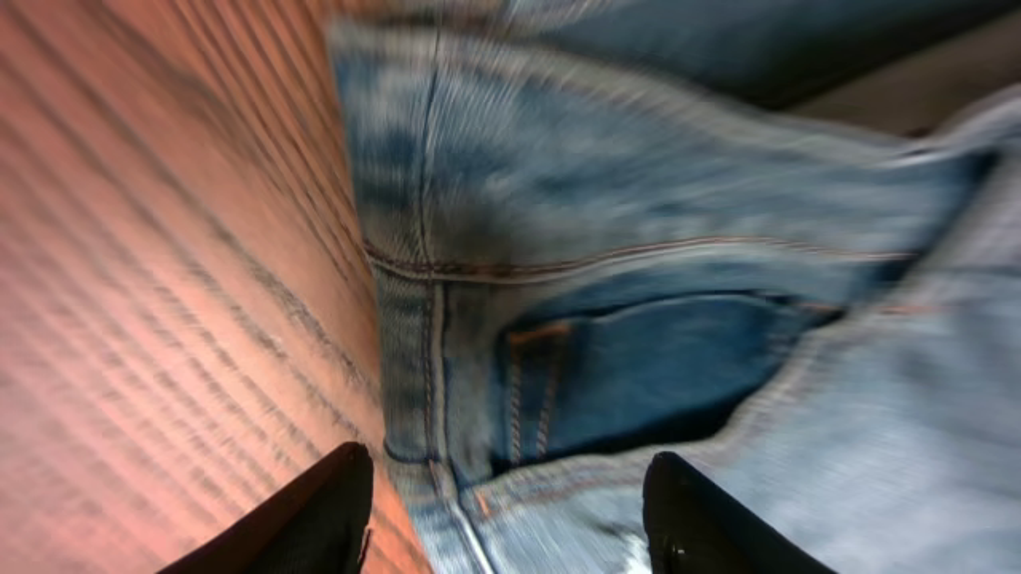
Input: Let me know the length of the pocket at (629, 377).
Options: 0.068 meters | 0.264 meters | 0.135 meters | 0.035 meters
Output: 0.068 meters
Input: From where this photo was taken, how far away is the denim at (693, 276)?
Options: 0.074 meters | 0.111 meters | 0.167 meters
Output: 0.111 meters
